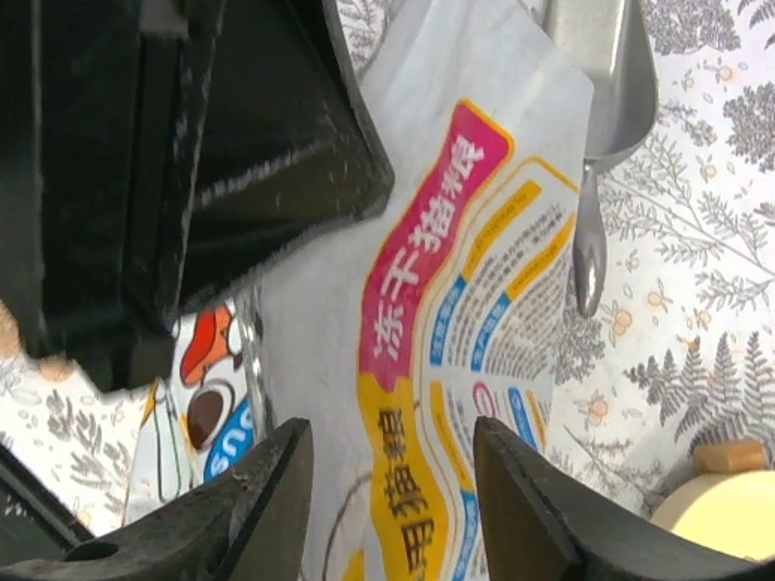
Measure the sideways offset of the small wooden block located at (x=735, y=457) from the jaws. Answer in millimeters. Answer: 189 right
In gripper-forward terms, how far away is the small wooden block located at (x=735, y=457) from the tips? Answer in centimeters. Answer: 10.3
